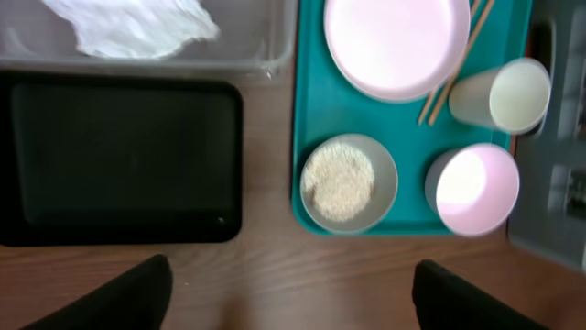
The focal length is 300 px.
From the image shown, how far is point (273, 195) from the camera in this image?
394 millimetres

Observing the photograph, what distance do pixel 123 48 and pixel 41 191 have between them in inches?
7.81

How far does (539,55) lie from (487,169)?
16.9cm

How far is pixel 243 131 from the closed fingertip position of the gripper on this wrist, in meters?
0.296

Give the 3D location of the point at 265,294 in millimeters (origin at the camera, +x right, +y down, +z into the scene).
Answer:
(-39, 181, 417)

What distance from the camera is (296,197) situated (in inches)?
15.26

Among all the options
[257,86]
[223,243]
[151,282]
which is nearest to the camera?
[151,282]

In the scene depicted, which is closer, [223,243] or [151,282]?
[151,282]

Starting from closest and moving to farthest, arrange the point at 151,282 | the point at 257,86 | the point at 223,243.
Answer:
the point at 151,282
the point at 257,86
the point at 223,243

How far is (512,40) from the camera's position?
15.68 inches

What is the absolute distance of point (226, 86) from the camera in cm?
36.0

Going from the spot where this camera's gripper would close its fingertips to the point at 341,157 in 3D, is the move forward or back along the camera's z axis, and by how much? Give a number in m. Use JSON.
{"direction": "forward", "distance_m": 0.293}

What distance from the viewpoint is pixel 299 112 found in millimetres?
373

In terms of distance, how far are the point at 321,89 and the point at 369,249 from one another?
23.6cm

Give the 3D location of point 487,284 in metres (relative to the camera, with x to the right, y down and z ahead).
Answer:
(0.307, 0.188, 0.466)

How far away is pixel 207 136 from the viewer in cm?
36.7

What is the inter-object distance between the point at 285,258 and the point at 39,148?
0.328m

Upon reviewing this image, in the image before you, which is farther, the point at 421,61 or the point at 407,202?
the point at 407,202

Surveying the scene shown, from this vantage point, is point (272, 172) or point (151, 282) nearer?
point (151, 282)

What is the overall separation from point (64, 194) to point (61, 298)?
0.138 metres

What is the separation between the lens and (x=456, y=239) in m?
0.445

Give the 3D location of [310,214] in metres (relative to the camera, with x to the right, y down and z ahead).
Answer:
(0.021, 0.059, 0.364)

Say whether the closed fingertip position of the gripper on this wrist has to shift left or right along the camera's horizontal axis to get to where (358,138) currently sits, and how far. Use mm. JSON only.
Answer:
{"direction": "right", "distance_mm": 84}

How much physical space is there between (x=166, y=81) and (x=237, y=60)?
87mm

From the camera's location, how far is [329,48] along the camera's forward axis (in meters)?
0.349

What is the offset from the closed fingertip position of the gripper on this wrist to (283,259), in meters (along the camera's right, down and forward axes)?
(-0.013, 0.096, 0.317)

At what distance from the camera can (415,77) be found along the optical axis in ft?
1.276
